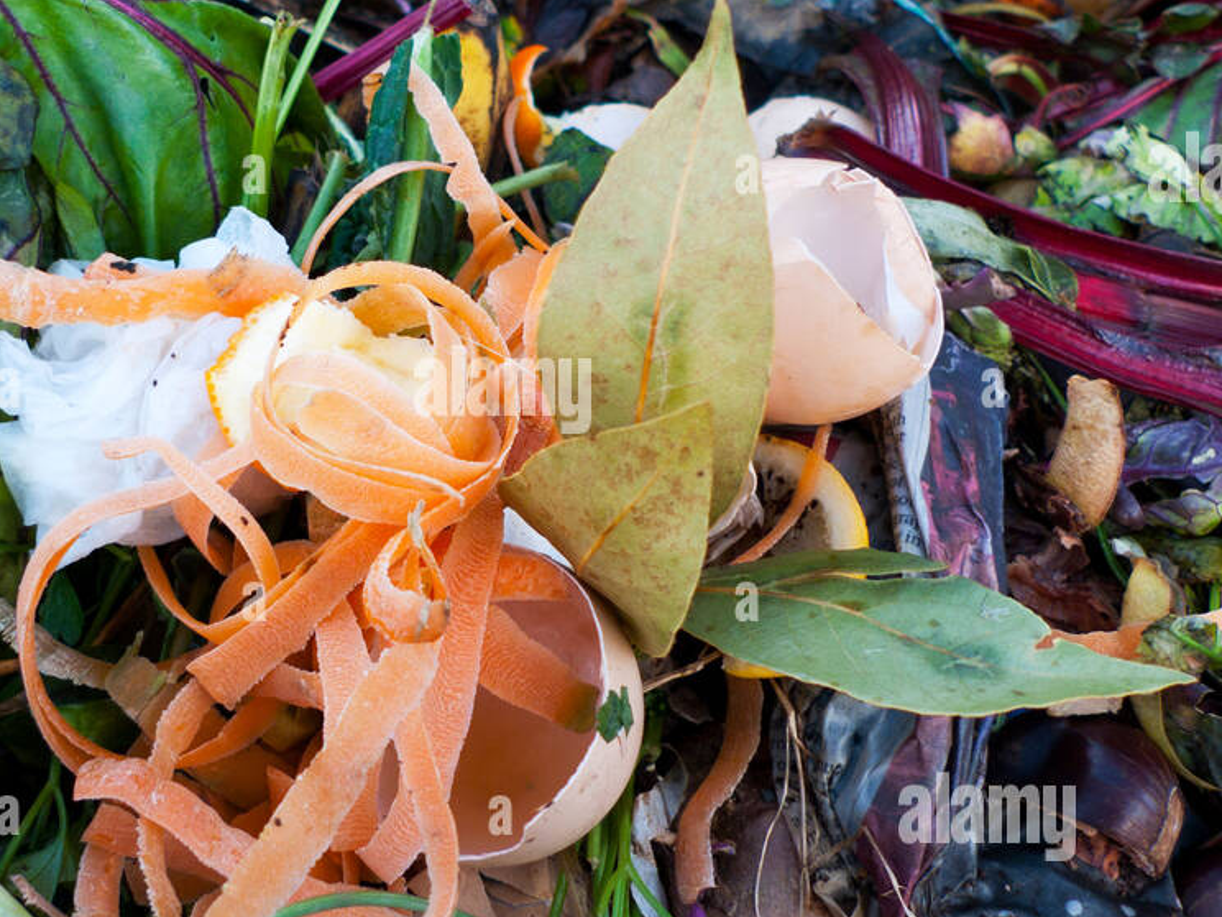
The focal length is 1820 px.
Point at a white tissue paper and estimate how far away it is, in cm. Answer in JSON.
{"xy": [119, 401], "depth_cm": 28.4}
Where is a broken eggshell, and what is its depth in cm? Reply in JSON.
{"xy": [542, 756], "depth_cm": 28.4}
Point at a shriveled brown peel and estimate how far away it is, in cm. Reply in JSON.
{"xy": [1091, 451], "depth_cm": 32.2}
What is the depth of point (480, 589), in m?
0.264
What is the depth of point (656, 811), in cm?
30.7
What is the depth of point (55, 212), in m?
0.317
